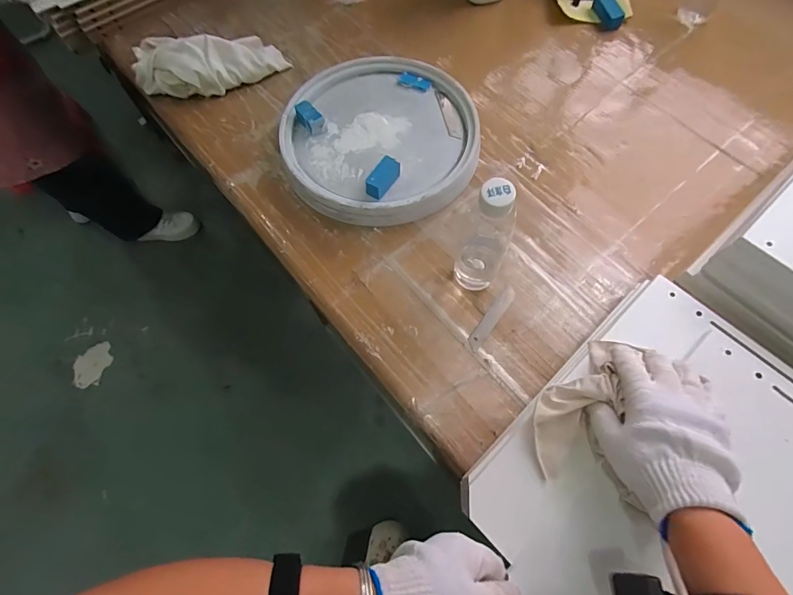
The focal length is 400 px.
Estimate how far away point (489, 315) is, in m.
0.51
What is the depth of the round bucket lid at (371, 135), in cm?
60.6
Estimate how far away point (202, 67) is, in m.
0.64
